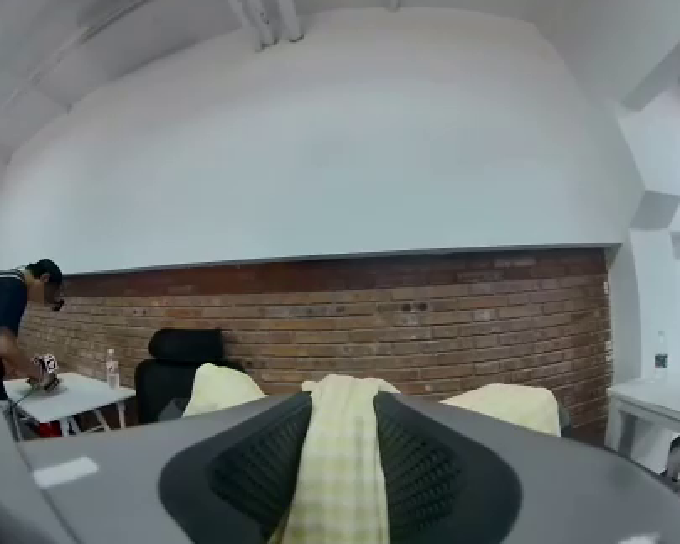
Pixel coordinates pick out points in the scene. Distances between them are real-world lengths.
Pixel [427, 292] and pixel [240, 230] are 87.1cm apart.
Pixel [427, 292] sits 107.5cm from the camera.
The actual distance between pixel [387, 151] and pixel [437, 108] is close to 36.5cm.
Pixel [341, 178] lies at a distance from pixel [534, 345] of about 117.6cm.
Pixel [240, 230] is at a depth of 108.4cm.
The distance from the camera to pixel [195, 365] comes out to 102.6cm.
